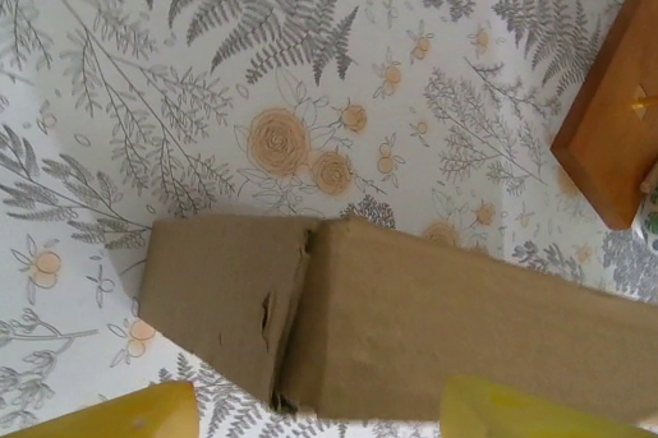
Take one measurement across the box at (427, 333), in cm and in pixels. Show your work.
Actual span ≈ 4.8 cm
Endpoints: (425, 420), (431, 240)
Span in the image = √((431 - 425)² + (420 - 240)²) = 180 px
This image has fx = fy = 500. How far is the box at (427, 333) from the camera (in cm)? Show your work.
Depth = focal length · actual span / span in the image = 500 · 4.8 / 180 = 13.3 cm
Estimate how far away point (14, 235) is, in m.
0.229
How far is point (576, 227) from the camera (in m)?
0.448
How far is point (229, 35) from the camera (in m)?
0.278
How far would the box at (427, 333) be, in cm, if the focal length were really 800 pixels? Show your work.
Depth = focal length · actual span / span in the image = 800 · 4.8 / 180 = 21.3 cm
